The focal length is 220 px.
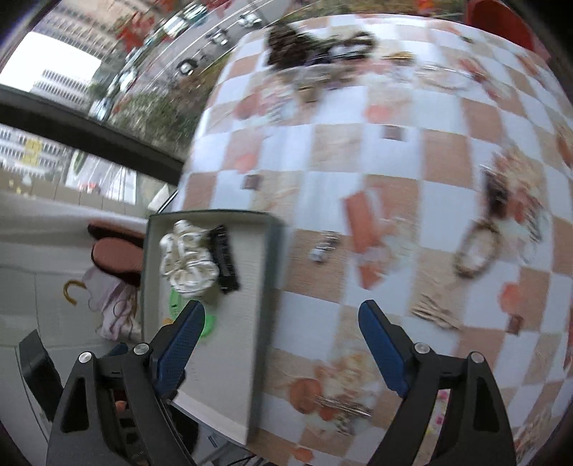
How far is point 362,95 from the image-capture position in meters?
0.215

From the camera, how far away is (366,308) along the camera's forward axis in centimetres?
10.1

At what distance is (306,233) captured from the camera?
22.9 cm

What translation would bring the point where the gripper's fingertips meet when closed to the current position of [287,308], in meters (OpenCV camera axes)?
(0.006, 0.032, 0.098)

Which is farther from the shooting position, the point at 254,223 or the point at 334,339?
the point at 254,223

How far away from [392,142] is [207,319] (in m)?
0.305

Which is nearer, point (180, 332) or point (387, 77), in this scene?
point (180, 332)

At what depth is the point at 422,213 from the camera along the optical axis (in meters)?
0.179

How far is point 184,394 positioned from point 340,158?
41.2 cm

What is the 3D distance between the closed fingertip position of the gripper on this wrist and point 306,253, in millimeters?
104

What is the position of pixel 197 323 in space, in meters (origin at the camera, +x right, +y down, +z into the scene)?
(-0.043, 0.041, 0.103)

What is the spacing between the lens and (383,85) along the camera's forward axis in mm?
204

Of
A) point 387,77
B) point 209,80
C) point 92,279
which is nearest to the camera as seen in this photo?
point 387,77

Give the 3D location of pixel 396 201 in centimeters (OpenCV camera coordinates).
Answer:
(11.3, -4.2, 19.1)

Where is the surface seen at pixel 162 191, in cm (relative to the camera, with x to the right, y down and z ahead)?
(-117.1, -52.8, 191.2)

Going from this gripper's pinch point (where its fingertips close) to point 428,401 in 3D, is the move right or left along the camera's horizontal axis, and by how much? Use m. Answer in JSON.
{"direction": "right", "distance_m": 0.043}

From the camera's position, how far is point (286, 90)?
0.865 ft

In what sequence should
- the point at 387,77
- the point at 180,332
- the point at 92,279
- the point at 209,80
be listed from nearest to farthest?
the point at 180,332 < the point at 387,77 < the point at 92,279 < the point at 209,80

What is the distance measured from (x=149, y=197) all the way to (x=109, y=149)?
1.871 m

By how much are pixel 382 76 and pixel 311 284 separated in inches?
11.17

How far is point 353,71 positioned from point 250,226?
0.260 meters

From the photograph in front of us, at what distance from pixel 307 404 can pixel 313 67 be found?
416mm

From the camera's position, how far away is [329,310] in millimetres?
208

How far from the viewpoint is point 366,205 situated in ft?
0.671

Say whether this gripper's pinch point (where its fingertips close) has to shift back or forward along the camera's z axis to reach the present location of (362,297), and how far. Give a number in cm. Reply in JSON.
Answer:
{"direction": "forward", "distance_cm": 6.7}

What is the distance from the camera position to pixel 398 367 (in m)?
0.065

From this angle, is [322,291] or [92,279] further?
[92,279]
